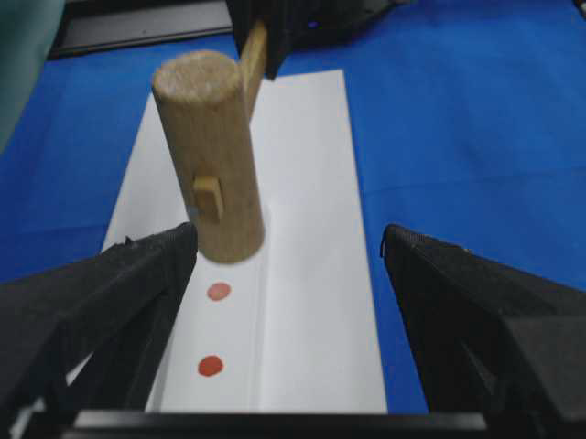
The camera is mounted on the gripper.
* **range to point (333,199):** 489 millimeters.
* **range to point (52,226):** 520 millimeters.
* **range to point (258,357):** 381 millimeters.
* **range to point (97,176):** 563 millimeters.
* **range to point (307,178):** 514 millimeters.
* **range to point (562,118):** 529 millimeters.
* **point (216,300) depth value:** 410 millimeters.
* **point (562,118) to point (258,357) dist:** 358 millimeters.
